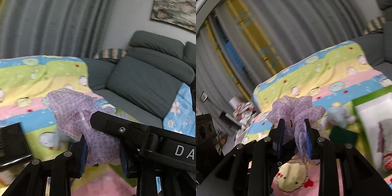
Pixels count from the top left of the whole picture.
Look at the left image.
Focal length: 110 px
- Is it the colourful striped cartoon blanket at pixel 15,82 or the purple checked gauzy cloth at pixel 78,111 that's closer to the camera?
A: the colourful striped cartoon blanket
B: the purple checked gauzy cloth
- B
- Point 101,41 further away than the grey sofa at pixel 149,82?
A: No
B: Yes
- B
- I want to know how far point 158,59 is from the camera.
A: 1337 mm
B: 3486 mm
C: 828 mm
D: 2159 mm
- C
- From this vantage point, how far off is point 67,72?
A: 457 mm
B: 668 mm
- B
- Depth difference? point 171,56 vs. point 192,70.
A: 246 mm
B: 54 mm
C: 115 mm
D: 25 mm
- C
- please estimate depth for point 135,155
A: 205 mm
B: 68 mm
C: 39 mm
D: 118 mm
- B
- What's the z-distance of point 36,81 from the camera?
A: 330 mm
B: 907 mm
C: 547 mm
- C
